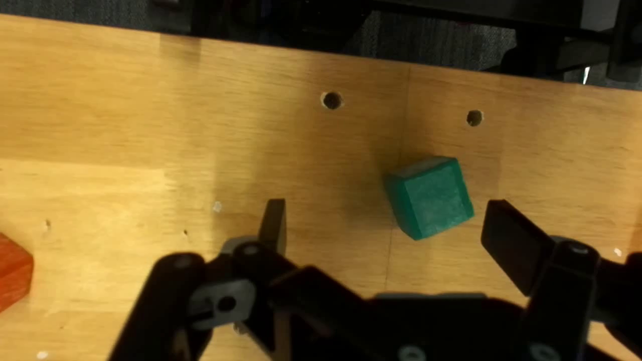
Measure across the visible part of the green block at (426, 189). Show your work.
Actual span ~ 3.8 cm
Edges: (416, 162), (442, 232)
Span in pixels = sqrt((442 - 416)**2 + (232 - 162)**2) = 75 px
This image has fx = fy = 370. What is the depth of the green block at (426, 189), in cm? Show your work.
Distance = focal length * actual span / span in pixels = 370 * 3.8 / 75 = 18.7 cm
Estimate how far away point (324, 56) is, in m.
0.193
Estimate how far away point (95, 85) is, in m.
0.180
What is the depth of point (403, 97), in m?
0.201
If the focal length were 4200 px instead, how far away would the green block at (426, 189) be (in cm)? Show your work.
Distance = focal length * actual span / span in pixels = 4200 * 3.8 / 75 = 212.8 cm
